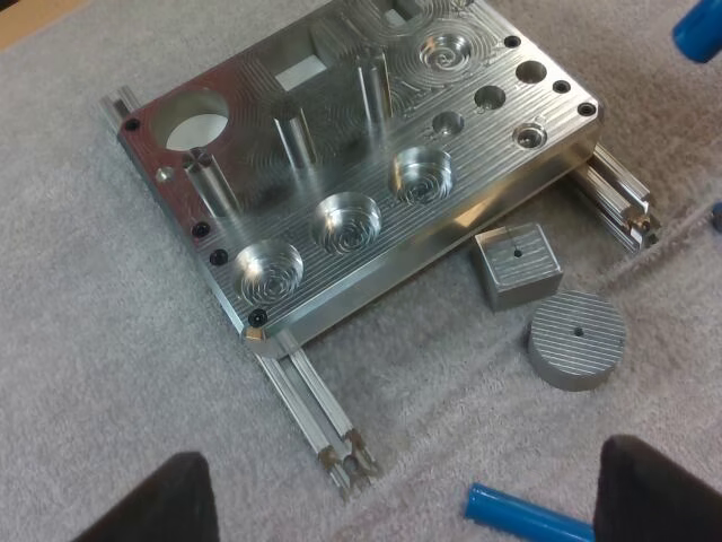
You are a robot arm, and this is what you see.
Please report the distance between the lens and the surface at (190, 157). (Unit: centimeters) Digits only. 36.2
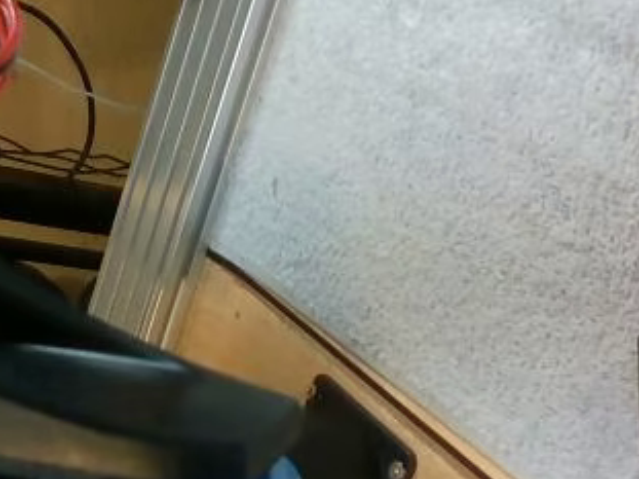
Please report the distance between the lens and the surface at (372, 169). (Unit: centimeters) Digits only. 56.3
